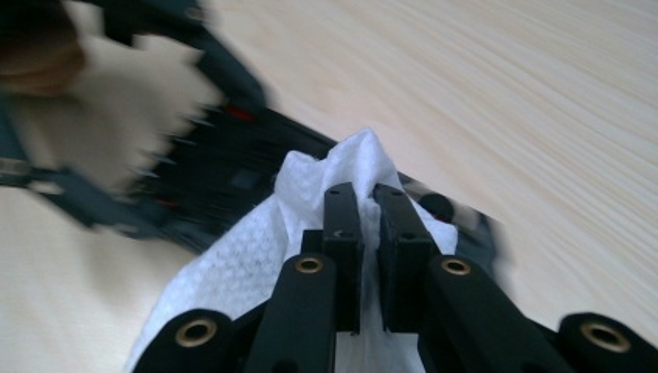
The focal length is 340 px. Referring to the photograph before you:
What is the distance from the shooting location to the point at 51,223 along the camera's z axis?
0.500ft

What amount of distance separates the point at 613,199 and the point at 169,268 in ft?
0.702

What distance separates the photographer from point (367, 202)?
0.093 metres

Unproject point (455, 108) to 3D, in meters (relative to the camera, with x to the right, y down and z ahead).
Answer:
(0.077, -0.047, 0.204)

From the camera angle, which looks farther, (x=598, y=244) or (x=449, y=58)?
(x=449, y=58)

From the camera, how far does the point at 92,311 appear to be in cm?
13.1

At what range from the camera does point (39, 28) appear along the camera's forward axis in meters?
0.141

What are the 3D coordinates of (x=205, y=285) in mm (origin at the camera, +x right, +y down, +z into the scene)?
(-33, 26, 89)

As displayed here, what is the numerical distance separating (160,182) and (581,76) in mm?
264

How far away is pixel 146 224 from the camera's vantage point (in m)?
0.117

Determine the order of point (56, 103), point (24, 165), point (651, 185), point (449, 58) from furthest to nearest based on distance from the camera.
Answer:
point (449, 58) > point (56, 103) > point (651, 185) > point (24, 165)

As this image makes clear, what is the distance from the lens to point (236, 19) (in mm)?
255

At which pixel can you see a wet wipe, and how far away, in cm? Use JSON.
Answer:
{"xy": [311, 202], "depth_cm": 9.5}

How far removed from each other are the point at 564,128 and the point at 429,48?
10.1 centimetres

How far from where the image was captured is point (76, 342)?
0.125 meters

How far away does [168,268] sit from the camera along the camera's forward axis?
5.59 inches

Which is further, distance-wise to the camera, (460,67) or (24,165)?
(460,67)

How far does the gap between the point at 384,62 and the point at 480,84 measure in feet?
0.210
